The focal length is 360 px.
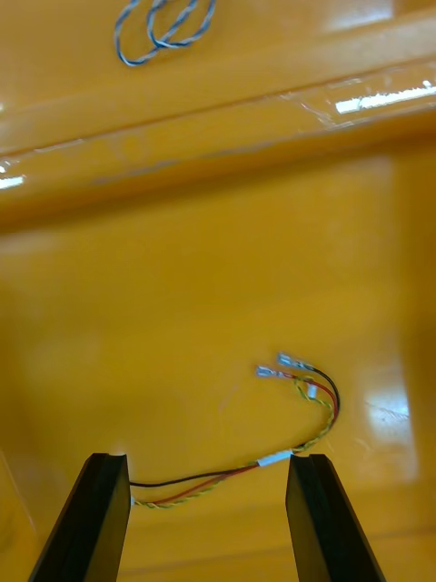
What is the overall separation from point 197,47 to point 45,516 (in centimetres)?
32.0

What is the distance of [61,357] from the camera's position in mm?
225

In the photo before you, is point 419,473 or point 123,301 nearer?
point 123,301

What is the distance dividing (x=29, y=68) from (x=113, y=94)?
0.091m

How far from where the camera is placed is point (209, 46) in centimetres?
17.9

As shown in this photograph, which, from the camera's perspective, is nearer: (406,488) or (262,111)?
(262,111)

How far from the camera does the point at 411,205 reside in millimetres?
199

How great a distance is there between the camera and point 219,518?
0.257 m

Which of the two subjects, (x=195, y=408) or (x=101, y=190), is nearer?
(x=101, y=190)

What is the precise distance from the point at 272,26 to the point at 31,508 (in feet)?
1.119

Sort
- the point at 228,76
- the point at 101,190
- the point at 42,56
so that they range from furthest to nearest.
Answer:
1. the point at 42,56
2. the point at 101,190
3. the point at 228,76

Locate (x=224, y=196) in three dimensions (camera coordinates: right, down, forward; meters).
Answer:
(0.008, -0.052, 0.198)

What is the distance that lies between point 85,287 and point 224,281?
3.24 inches

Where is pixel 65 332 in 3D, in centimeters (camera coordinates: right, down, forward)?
(-8.9, 2.6, 22.0)

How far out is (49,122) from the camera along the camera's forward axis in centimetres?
13.0

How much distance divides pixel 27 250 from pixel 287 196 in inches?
5.96

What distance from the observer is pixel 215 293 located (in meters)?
0.213

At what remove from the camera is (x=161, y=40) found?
176mm

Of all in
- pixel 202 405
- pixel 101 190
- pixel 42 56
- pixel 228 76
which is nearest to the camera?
pixel 228 76

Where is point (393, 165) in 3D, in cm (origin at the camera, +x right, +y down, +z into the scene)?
(10.0, -6.8, 19.3)

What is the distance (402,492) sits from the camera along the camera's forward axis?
0.251 meters

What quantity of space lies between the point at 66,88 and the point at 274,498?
0.287 m

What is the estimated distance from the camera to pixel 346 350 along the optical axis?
0.728 ft
